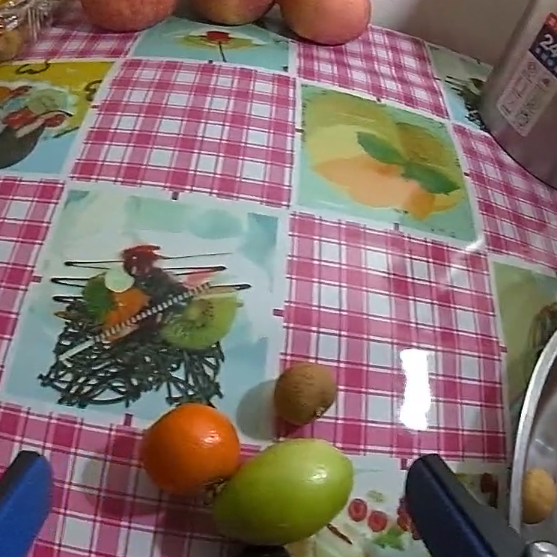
Thinking about their actual sizes, which is smaller, the green fruit at <293, 488> or the brown fruit at <306, 390>? Answer in JSON. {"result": "brown fruit"}
Using the brown fruit at <306, 390> as the origin, is the green fruit at <293, 488> up or down along the image's vertical axis? Answer in JSON. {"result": "down"}
